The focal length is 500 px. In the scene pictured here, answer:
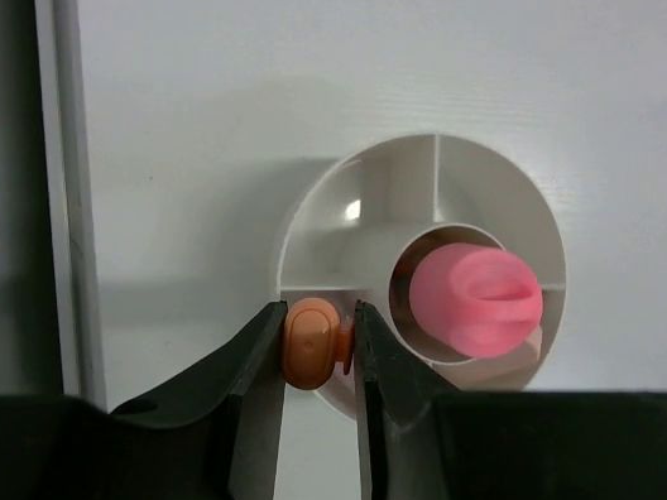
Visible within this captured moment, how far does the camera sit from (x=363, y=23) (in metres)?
0.32

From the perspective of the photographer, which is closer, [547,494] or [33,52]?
[547,494]

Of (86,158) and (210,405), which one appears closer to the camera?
(210,405)

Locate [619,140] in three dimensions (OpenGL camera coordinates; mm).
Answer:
(210, 80, -358)

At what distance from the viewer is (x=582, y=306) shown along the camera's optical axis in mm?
360

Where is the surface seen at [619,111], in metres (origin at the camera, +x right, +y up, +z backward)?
(0.209, 0.101, -0.357)

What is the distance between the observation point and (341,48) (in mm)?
315

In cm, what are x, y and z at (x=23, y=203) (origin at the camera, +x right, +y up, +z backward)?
(-19.5, 2.9, -31.1)

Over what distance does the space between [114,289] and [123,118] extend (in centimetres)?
10.2

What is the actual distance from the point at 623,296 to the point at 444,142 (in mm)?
221

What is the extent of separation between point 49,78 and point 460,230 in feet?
0.85

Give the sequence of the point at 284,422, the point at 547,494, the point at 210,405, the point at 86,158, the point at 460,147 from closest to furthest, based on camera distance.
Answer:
1. the point at 547,494
2. the point at 210,405
3. the point at 460,147
4. the point at 86,158
5. the point at 284,422

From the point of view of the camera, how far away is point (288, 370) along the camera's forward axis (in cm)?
13.1

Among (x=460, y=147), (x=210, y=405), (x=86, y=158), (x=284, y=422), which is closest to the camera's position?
(x=210, y=405)

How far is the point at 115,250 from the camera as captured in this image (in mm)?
295

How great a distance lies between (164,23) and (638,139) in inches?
13.28

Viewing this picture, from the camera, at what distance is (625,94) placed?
0.36 meters

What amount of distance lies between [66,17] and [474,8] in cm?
25.5

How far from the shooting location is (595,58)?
351 mm

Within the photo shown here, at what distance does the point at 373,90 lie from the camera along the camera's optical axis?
32.1 centimetres

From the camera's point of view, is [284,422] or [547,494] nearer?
[547,494]

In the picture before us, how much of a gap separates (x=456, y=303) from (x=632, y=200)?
0.858ft

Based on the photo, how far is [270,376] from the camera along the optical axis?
0.12m
